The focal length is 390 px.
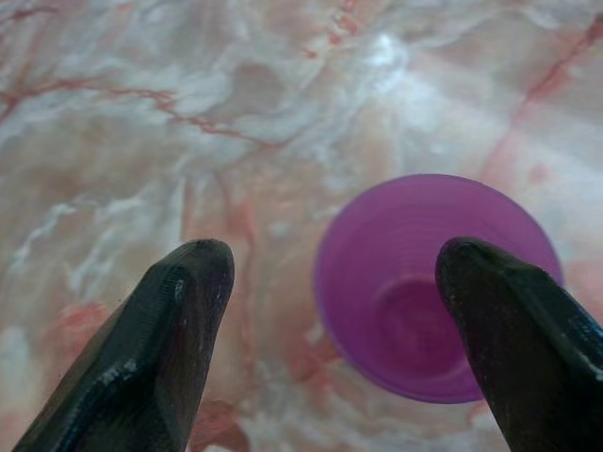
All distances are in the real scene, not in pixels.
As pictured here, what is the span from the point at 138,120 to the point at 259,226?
0.171 meters

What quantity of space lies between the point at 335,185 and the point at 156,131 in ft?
0.554

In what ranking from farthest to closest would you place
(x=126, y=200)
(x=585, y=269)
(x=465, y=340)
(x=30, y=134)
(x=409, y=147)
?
(x=30, y=134) > (x=126, y=200) > (x=409, y=147) > (x=585, y=269) > (x=465, y=340)

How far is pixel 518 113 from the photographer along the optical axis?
236 millimetres

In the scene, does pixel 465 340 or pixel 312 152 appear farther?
pixel 312 152

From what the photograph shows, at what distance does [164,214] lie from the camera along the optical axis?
0.274 metres

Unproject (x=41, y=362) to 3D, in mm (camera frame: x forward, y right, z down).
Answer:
(247, -170, 89)

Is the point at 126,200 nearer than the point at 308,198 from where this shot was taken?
No

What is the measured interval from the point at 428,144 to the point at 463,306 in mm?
173

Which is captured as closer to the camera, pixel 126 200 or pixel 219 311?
pixel 219 311

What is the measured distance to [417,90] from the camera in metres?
0.265

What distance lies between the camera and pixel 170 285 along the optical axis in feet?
0.227

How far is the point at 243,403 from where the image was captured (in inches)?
7.90

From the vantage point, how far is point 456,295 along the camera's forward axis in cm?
9.5

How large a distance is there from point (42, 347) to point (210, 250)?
0.761 feet

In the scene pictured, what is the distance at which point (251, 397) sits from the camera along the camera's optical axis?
0.660ft

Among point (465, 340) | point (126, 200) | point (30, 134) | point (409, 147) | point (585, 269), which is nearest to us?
point (465, 340)

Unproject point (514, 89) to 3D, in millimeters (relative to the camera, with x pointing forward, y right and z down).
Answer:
(245, 137, -88)

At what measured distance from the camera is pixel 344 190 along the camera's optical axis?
244mm

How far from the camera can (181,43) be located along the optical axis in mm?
367

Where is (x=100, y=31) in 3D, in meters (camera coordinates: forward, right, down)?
(0.421, -0.225, -0.216)

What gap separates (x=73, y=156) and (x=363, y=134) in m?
0.253

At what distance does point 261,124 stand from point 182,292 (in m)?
0.239
